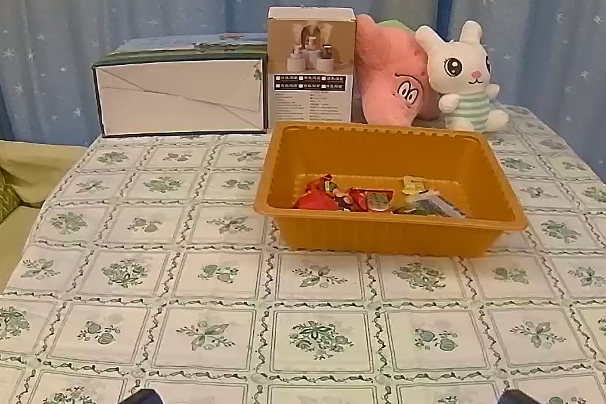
Q1. how far between the small product box @ (x=311, y=74) and the pink plush @ (x=392, y=78)
Give it in inches. No need to be exact. Answer in a sentence.
A1. It comes to 5 inches.

Q2. How far away does the orange tray @ (x=392, y=238) sit from the point where this was shot? Give it in inches. No need to be exact. Tell me briefly.
A2. 20 inches, roughly.

Q3. Could a parallel gripper set to 8 inches close around the orange tray @ (x=392, y=238)?
A3. No.

Q4. Please estimate how far the white box @ (x=182, y=98) lies from the white rabbit plush @ (x=466, y=78). Give it in inches. No need to be exact. Tell me briefly.
A4. Around 17 inches, point to point.

Q5. Range to the white box @ (x=182, y=98)? Give it in inches. No need to be exact. Tell me briefly.
A5. Estimated at 29 inches.

Q6. Tell me the distance between the camera and the pink plush @ (x=392, y=78). Give it in inches. No need to be exact. Tell me briefly.
A6. Roughly 30 inches.

